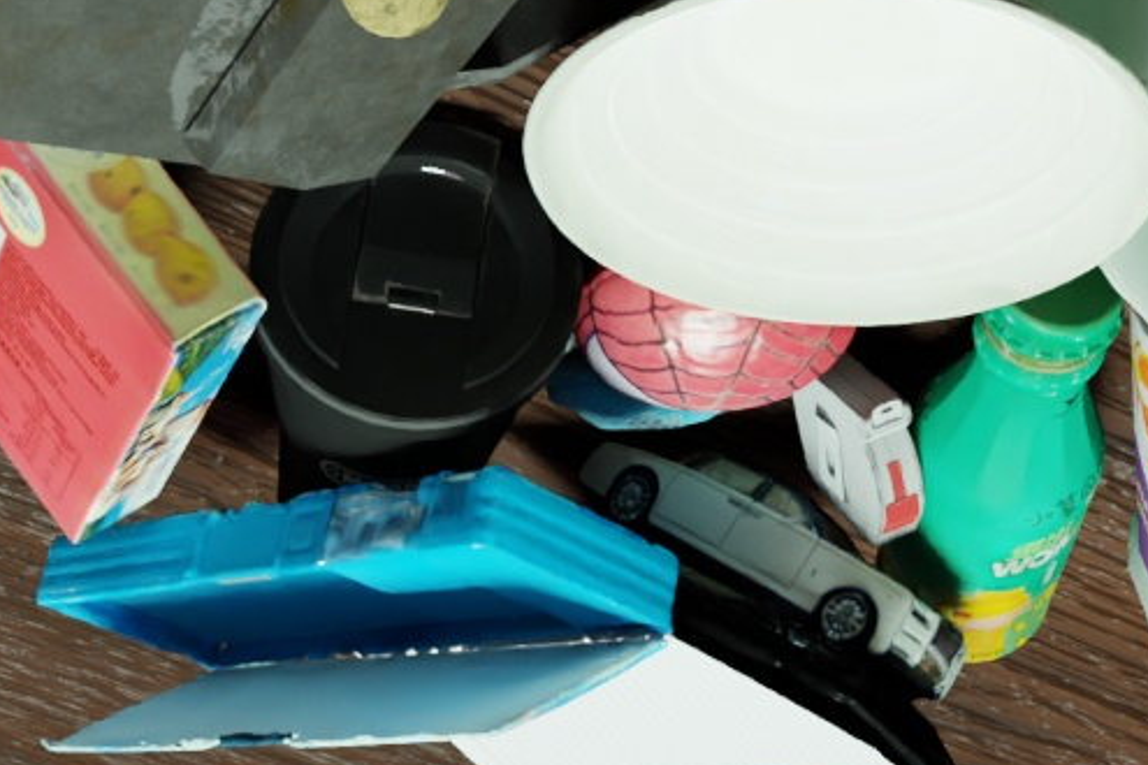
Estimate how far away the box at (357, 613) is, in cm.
72.5
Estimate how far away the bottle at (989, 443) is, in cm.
74.2
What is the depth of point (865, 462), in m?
0.736
